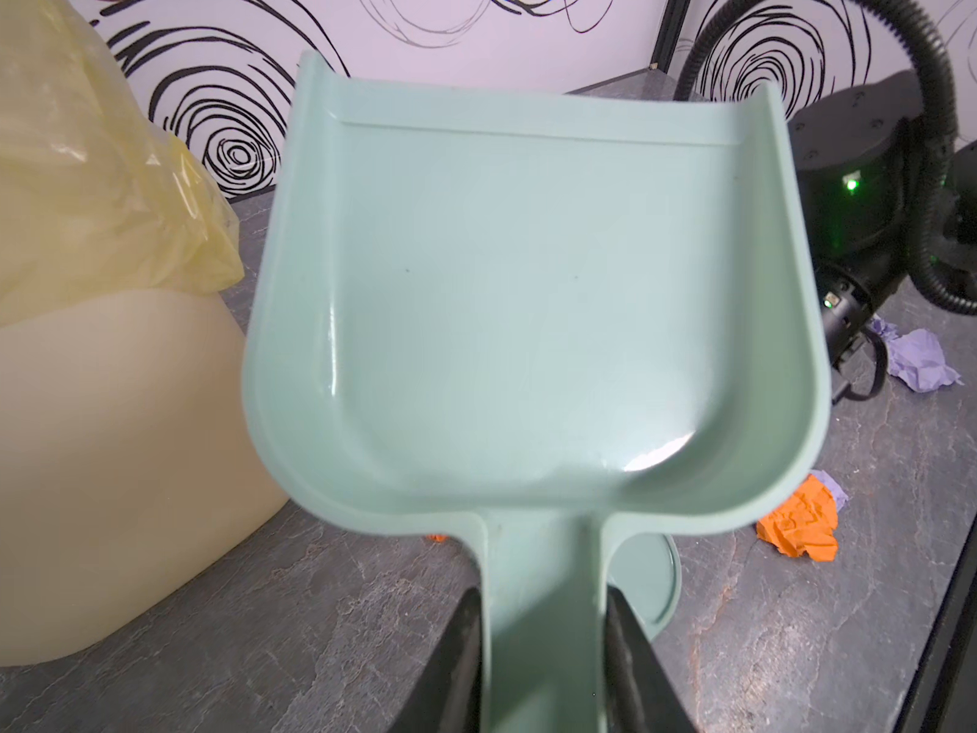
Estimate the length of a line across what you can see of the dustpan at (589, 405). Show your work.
Physical size ≈ 13.4 cm
Opposite edges: (243, 380), (826, 423)
Size in the image = sqrt((826 - 243)^2 + (423 - 380)^2) = 585 px
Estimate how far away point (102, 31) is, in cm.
35.3
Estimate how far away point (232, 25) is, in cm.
40.2
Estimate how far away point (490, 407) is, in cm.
12.1
